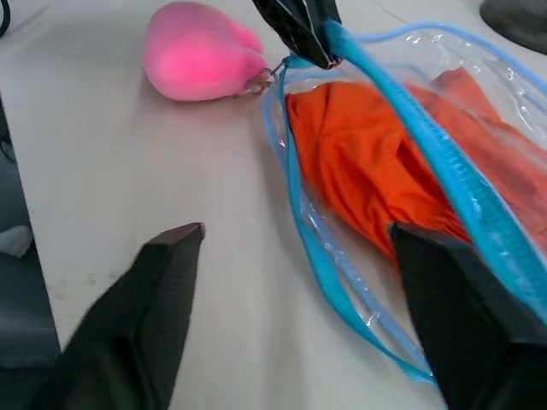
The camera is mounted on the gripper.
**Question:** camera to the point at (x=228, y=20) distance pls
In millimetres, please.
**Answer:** 235 millimetres

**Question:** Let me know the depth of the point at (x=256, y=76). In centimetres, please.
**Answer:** 24.4 centimetres

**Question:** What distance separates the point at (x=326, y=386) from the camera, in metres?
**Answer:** 0.149 metres

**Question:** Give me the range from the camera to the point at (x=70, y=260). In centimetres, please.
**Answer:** 17.1 centimetres

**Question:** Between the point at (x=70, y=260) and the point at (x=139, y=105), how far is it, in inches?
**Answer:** 5.0 inches

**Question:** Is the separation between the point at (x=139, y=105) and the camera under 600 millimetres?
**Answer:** Yes

